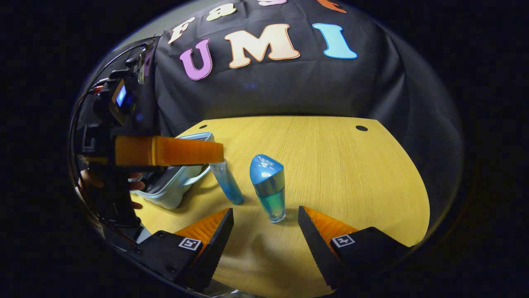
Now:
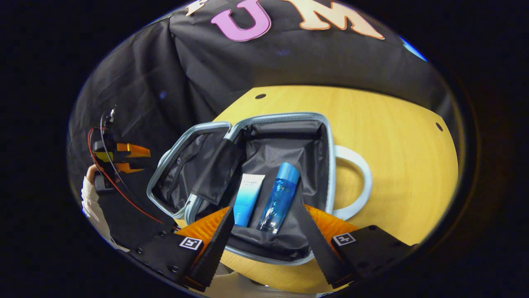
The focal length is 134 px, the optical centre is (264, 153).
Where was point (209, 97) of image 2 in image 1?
[172, 125]
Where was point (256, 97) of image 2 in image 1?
[200, 127]
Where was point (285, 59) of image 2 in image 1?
[220, 96]
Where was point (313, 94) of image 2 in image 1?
[235, 123]
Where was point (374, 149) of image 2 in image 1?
[252, 153]
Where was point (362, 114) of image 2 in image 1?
[260, 132]
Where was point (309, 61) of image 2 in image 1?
[235, 96]
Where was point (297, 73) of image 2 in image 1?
[228, 107]
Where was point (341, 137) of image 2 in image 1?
[231, 148]
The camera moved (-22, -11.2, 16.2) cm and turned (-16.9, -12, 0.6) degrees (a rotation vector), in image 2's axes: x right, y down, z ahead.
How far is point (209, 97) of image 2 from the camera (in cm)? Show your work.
Match in image 1: (172, 125)
Lens distortion: too large to triangulate
Estimated depth ≈ 81.9 cm
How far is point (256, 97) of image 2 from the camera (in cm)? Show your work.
Match in image 1: (200, 127)
Lens distortion: too large to triangulate
Estimated depth ≈ 60.1 cm
